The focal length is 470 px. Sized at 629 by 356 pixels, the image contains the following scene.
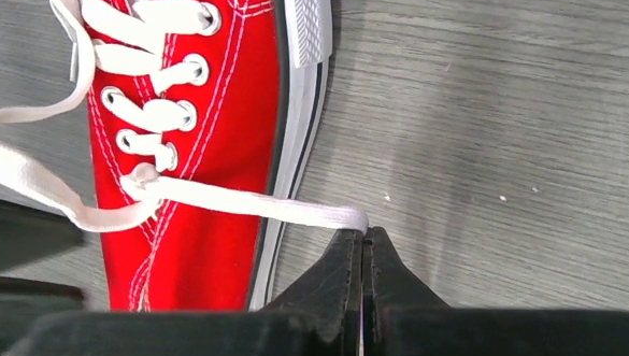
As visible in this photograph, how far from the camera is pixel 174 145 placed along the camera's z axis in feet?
0.573

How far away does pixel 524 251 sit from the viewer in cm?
16.5

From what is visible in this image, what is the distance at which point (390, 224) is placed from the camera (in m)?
0.188

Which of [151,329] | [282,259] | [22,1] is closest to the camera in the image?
[151,329]

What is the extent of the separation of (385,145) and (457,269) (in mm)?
57

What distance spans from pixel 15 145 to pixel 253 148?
185 mm

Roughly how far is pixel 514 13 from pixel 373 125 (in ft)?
0.209

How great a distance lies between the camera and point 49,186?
0.171 metres

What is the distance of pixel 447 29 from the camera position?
0.156 m

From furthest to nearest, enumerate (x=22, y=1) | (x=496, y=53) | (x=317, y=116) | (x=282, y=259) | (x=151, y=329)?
(x=22, y=1)
(x=282, y=259)
(x=317, y=116)
(x=496, y=53)
(x=151, y=329)

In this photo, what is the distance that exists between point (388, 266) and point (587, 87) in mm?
94

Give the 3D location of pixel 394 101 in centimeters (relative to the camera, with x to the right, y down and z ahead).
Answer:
(3.0, -2.9, 17.3)

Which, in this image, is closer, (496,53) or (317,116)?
(496,53)

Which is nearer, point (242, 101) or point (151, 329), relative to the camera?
point (151, 329)

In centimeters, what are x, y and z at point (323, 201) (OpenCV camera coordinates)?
(0.4, 1.0, 20.0)

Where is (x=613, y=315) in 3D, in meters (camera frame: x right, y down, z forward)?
(0.022, 0.010, 0.032)

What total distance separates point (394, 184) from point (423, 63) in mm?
48

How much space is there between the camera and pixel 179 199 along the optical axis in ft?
0.578

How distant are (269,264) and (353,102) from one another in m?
0.077

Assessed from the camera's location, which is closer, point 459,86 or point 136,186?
point 459,86

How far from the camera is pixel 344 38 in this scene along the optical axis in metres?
0.174

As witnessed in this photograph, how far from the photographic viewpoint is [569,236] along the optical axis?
0.156m

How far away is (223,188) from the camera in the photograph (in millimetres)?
174
